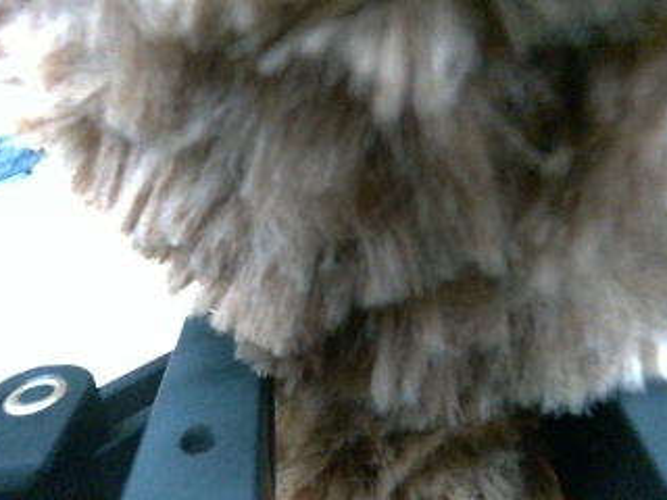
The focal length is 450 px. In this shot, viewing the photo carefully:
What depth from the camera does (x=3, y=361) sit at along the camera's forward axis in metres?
0.255

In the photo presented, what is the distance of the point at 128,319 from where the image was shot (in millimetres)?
274

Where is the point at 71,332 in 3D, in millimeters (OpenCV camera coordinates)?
(-151, 48, 269)

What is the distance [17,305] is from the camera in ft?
0.946

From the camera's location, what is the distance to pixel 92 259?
12.52 inches

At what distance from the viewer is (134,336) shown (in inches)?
10.38

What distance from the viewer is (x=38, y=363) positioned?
253 millimetres

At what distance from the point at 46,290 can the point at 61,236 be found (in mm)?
59

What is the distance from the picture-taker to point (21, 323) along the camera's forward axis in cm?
27.6

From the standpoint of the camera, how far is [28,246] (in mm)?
332

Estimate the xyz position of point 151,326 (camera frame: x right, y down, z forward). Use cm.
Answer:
(-10.6, 4.4, 26.9)

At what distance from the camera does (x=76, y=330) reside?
27.0cm

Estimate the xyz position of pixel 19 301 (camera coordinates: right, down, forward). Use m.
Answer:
(-0.195, 0.032, 0.291)
